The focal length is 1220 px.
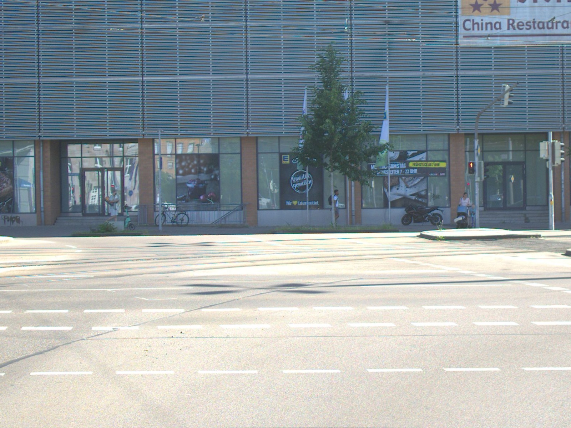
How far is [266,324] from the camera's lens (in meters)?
13.5

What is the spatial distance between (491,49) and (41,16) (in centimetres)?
2317

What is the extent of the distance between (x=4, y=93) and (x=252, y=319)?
52.0m

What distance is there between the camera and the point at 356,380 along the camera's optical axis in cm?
994

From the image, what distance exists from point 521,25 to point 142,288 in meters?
47.1

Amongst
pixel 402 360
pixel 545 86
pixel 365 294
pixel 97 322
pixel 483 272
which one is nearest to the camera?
pixel 402 360

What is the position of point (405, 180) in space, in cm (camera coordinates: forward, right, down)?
(6289, 618, -171)

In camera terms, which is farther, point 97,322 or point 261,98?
point 261,98

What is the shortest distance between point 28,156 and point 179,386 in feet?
184

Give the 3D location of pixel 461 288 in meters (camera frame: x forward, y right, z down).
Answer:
(18.21, 2.62, 1.10)

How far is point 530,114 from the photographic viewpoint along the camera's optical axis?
61913 millimetres

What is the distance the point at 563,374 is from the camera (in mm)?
10350

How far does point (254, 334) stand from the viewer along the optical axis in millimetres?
12703

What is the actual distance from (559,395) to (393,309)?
232 inches

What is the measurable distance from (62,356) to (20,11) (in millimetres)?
54612

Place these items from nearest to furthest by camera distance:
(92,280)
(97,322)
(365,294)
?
(97,322), (365,294), (92,280)

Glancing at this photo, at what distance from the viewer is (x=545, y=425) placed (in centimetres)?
823

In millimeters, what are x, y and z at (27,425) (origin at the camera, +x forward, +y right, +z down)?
(7997, -1679, 1370)

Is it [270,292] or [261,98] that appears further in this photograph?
[261,98]

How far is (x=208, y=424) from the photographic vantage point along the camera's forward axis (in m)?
8.08

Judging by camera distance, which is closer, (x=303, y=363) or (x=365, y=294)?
(x=303, y=363)

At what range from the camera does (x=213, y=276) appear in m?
20.7

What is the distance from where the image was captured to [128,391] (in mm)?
9401
